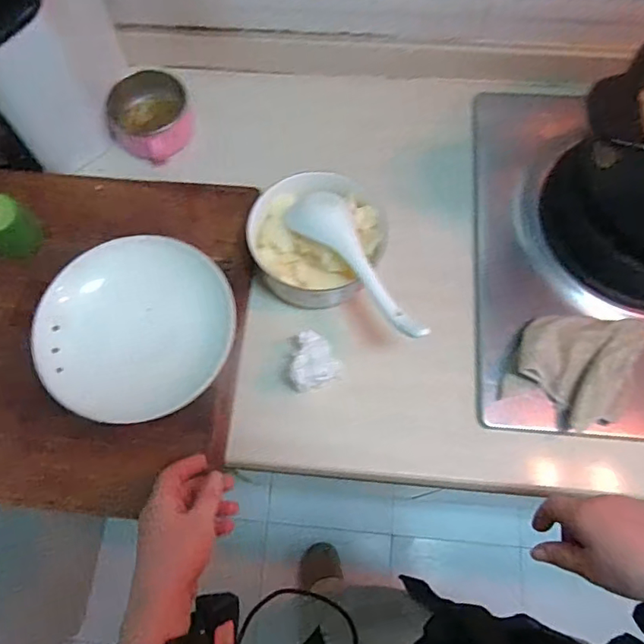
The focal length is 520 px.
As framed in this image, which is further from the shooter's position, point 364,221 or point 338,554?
point 338,554

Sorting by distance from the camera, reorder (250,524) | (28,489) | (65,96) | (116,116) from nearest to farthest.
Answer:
1. (28,489)
2. (65,96)
3. (116,116)
4. (250,524)

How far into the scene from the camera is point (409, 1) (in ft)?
2.151

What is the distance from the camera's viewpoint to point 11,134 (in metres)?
0.609

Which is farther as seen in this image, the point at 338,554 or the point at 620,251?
the point at 338,554

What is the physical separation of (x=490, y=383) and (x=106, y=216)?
0.489 metres

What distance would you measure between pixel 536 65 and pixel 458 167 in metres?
0.182

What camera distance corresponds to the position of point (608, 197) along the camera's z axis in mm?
523

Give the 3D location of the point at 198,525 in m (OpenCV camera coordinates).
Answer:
(-0.098, 0.163, 0.401)

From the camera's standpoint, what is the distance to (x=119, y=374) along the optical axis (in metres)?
0.516

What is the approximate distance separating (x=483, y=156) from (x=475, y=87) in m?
0.109

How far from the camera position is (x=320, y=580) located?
1200 mm

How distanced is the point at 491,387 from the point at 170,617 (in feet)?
1.260

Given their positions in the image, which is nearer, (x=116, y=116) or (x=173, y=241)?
(x=173, y=241)

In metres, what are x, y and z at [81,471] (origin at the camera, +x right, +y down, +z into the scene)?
(-0.261, 0.162, 0.545)

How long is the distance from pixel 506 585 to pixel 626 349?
79.9 cm

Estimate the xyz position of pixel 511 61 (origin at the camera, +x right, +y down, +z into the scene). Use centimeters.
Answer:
(24.8, -34.1, 71.9)

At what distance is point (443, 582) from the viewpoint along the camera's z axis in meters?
1.170

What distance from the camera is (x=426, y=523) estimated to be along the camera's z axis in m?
1.188

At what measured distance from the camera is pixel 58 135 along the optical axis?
62.0 cm

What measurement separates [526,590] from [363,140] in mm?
971

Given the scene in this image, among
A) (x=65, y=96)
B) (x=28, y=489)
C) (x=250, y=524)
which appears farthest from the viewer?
(x=250, y=524)

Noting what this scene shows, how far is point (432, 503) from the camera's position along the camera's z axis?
1187mm
